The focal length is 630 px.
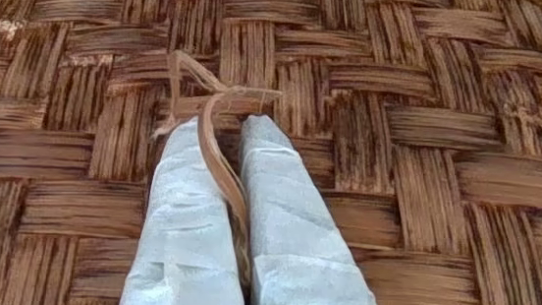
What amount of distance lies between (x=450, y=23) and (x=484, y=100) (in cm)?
2.5

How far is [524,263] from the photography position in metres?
0.130

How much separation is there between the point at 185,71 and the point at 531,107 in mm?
80

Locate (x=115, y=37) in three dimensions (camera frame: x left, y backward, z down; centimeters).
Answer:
(3.9, -15.4, -2.8)

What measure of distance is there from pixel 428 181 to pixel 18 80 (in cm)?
9.6

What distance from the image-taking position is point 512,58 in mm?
163

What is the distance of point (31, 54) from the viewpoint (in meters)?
0.149

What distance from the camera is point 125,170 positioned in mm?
131

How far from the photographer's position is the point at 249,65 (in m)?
0.151

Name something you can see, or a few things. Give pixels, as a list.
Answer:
- thin bamboo loop handle [219, 91]

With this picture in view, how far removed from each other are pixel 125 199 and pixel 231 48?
48 millimetres

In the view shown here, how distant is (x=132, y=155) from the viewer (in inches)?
5.27

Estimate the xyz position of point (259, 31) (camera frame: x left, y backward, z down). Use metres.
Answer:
(0.003, -0.159, -0.030)

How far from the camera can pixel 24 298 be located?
0.115m

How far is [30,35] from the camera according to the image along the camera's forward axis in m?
0.153
